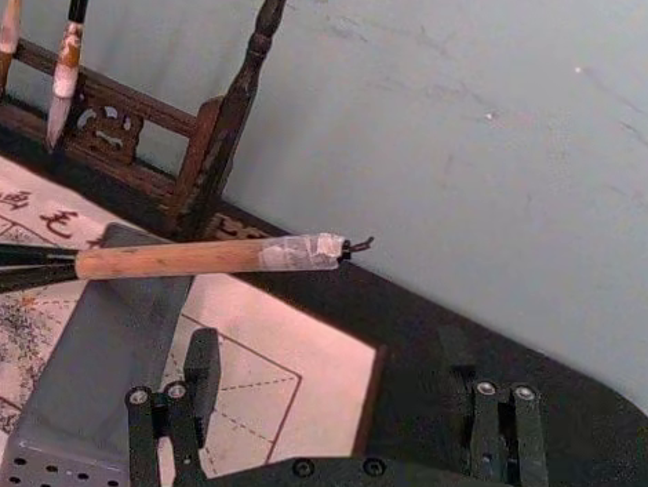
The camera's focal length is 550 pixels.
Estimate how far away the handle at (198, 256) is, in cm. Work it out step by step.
Actual size ≈ 11.5 cm
Edges: (76, 261), (346, 250)
Size in pixels = √((346 - 76)² + (261 - 250)²) = 270 px
Distance = focal length × actual size / size in pixels = 550 × 11.5 / 270 = 23.4 cm
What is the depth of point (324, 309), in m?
0.380
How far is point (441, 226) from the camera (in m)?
0.423
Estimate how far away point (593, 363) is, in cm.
42.8
